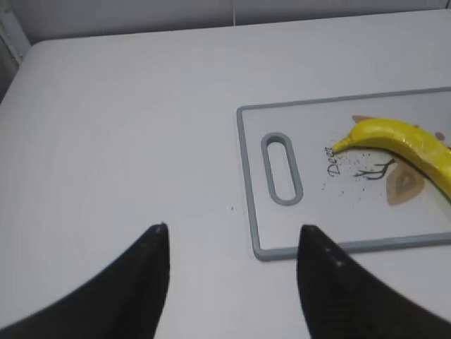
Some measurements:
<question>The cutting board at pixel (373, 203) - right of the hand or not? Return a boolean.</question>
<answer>true</answer>
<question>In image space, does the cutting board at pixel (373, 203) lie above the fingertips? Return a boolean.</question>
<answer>True.</answer>
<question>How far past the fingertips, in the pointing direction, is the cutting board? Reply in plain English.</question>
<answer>Looks like 0.254 m.</answer>
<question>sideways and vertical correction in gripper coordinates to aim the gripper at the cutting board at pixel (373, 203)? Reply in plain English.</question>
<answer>Go 0.163 m right and 0.114 m down.</answer>
